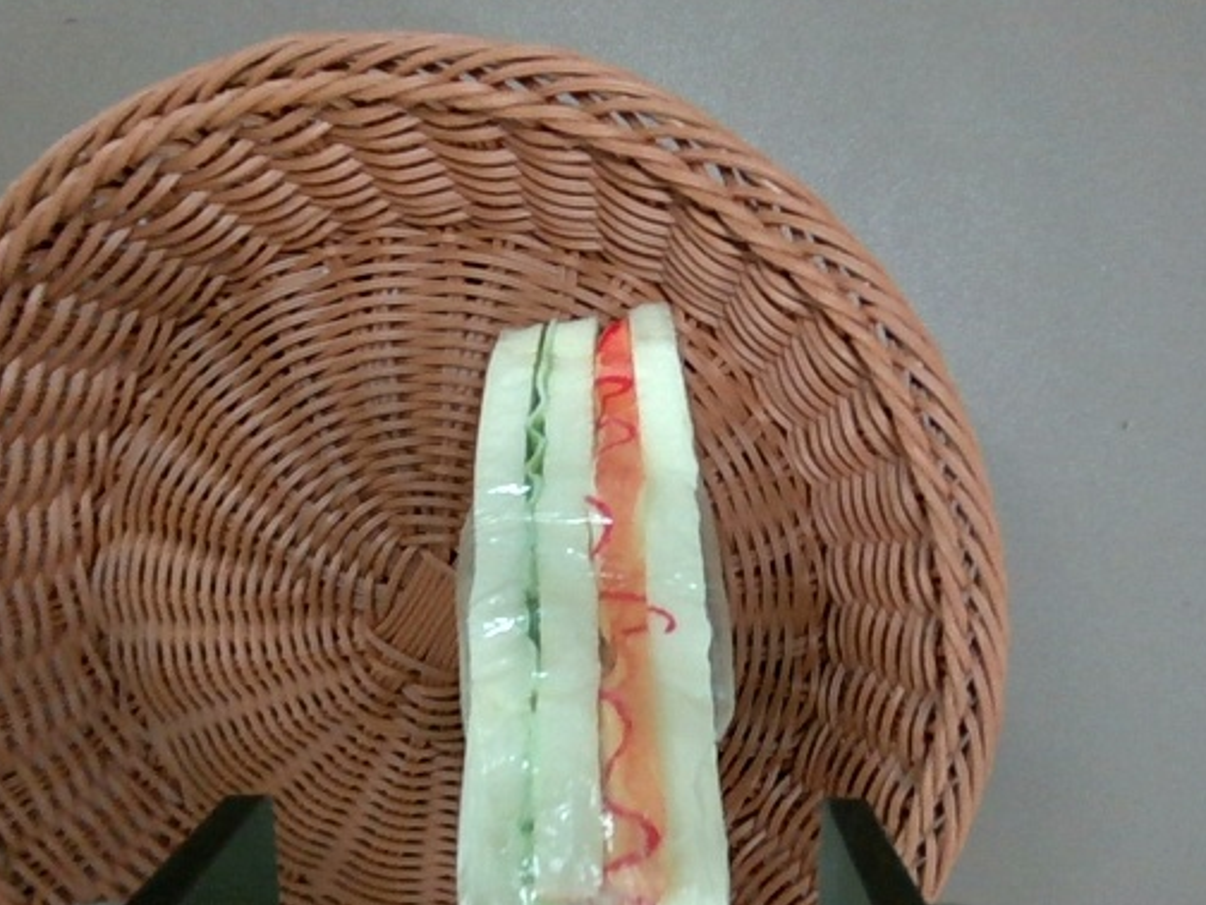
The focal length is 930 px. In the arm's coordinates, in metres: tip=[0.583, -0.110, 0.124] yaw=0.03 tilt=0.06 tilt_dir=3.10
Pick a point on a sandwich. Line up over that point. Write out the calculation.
Sandwich: at (589, 681)
Going straight down, the gripper lands at: (557, 801)
Gap right in the image: about 0.005 m
Gap up in the image: about 0.017 m
Image right, in the arm's axes = (cos(yaw), sin(yaw)) = (cos(0.03), sin(0.03)) = (1.000, 0.030)
Image up, in the arm's axes = (-sin(yaw), cos(yaw)) = (-0.030, 1.000)
Move = gap right * image right + gap up * image up = 0.005 * (1.000, 0.030) + 0.017 * (-0.030, 1.000) = (0.004, 0.017) m
Target = tip + move = (0.583, -0.110) + (0.004, 0.017) = (0.587, -0.093) m
Length of the move = sqrt(0.004^2 + 0.017^2) = 0.017 m
Already lined up (within 0.02 m)? 0.017 < 0.02, so yes
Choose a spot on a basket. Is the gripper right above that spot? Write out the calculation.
Basket: at (139, 477)
Going straight down, the gripper lands at: (557, 801)
Gap right in the image: about -0.136 m
Gap up in the image: about 0.047 m
Image right, in the arm's axes = (cos(yaw), sin(yaw)) = (cos(0.03), sin(0.03)) = (1.000, 0.030)
Image up, in the arm's axes = (-sin(yaw), cos(yaw)) = (-0.030, 1.000)
Move = gap right * image right + gap up * image up = -0.136 * (1.000, 0.030) + 0.047 * (-0.030, 1.000) = (-0.137, 0.043) m
Target = tip + move = (0.583, -0.110) + (-0.137, 0.043) = (0.446, -0.067) m
Length of the move = sqrt((-0.137)^2 + 0.043^2) = 0.144 m
Lined up (within 0.02 m)? 0.144 >= 0.02, so no
